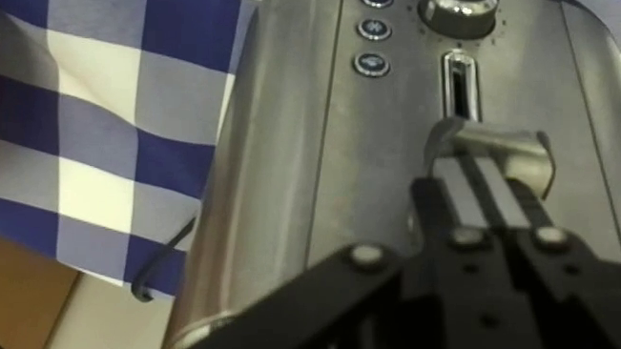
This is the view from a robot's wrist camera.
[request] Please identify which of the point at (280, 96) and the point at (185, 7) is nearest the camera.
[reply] the point at (280, 96)
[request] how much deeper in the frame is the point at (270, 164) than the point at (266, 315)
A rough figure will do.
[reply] ~0.10m
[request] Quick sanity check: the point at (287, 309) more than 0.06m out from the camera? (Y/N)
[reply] Y
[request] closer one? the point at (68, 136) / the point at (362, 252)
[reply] the point at (362, 252)
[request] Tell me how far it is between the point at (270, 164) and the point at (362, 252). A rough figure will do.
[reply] ~0.09m
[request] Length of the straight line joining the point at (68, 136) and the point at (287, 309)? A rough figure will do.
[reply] ~0.29m
